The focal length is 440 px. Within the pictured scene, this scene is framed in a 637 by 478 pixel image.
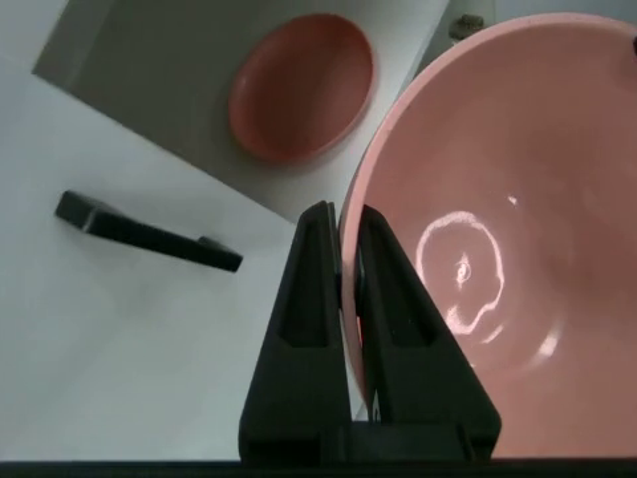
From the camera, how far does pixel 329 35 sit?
17.80 inches

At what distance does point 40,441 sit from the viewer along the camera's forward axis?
0.648ft

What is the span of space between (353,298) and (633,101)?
0.112m

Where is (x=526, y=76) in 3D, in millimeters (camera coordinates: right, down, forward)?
(64, -50, 134)

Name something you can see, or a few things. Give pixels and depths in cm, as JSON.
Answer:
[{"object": "black handle", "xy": [147, 233], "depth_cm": 19.4}]

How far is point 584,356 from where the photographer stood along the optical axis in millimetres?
161

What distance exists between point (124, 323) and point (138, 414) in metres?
0.065

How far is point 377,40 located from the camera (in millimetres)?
453

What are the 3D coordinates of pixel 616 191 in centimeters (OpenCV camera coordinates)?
(10.5, -1.7, 15.3)

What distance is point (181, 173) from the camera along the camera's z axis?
212 millimetres

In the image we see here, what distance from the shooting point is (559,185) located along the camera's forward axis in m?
0.160

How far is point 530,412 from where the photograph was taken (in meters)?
0.155

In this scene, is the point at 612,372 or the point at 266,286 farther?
the point at 266,286

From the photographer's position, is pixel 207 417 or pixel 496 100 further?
pixel 207 417

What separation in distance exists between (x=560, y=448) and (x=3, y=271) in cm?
20.9

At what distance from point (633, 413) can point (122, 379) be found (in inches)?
8.80

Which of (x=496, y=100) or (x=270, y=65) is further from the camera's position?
(x=270, y=65)

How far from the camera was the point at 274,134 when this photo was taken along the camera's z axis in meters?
0.453
